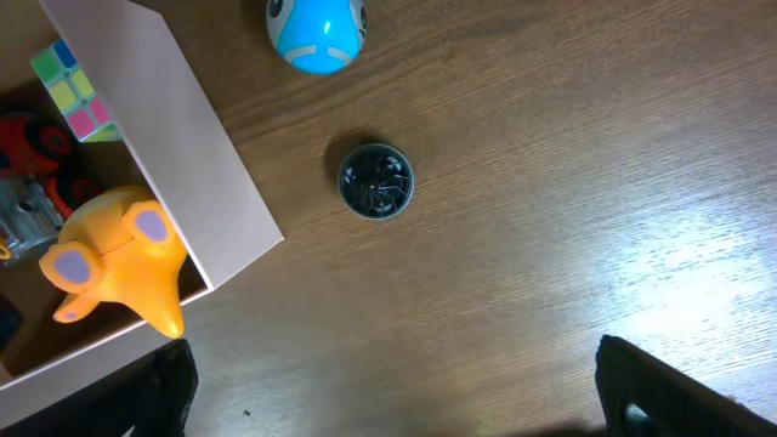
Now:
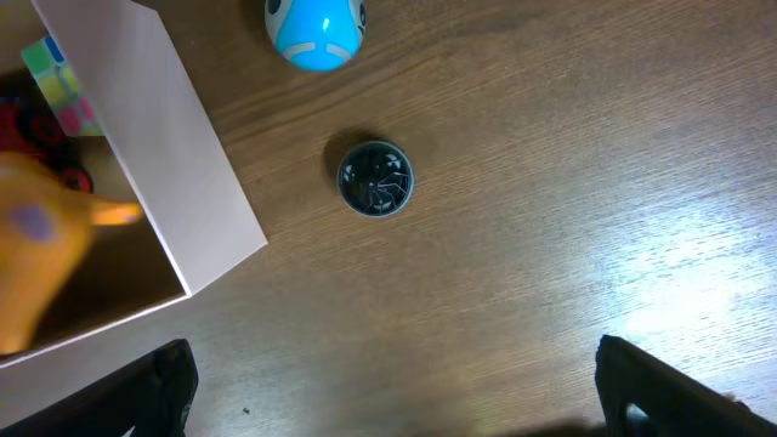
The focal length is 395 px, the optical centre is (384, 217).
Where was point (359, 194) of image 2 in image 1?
[360, 197]
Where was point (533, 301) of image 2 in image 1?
[534, 303]
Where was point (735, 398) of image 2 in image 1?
[736, 400]
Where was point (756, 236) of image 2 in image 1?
[757, 238]
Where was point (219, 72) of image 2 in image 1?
[221, 74]
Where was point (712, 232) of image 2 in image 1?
[712, 234]
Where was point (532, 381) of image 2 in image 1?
[532, 383]
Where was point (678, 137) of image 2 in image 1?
[678, 140]
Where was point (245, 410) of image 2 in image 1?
[246, 413]
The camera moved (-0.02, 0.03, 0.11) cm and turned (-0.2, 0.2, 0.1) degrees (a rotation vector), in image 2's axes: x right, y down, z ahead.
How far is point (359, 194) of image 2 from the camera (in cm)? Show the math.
Match in image 1: (360, 197)
Lens distortion: small
Corrected for the turn = (360, 197) rotated by (0.2, -0.2, -0.1) degrees = (359, 196)
Disparity in y = 196 − 194 = 2 px, too small to triangulate
Depth by eye ≈ 27.1 cm
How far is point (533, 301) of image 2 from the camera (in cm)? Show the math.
Match in image 1: (534, 303)
Lens distortion: small
Corrected for the turn = (534, 303) rotated by (0.2, -0.2, -0.1) degrees = (532, 301)
Disparity in x = 532 − 533 = -1 px, too small to triangulate
Depth by eye ≈ 29.8 cm
